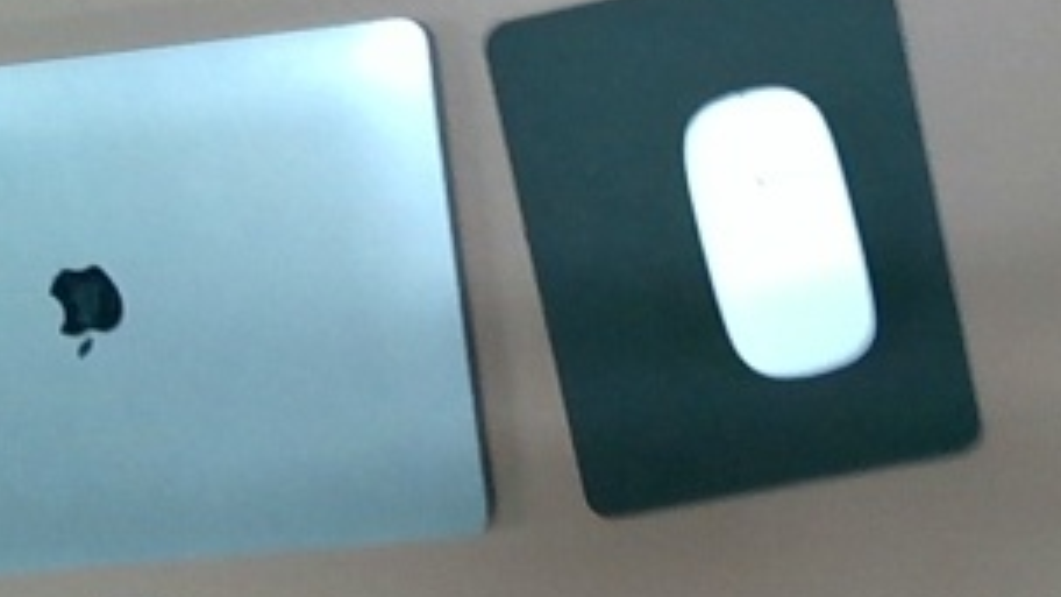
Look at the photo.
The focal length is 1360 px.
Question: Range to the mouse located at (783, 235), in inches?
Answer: About 21.2 inches.

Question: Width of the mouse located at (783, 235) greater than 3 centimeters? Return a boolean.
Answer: True

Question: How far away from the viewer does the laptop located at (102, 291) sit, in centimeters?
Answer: Close to 55.1 centimeters.

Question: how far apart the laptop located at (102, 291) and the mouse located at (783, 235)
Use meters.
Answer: 0.278 meters or so.

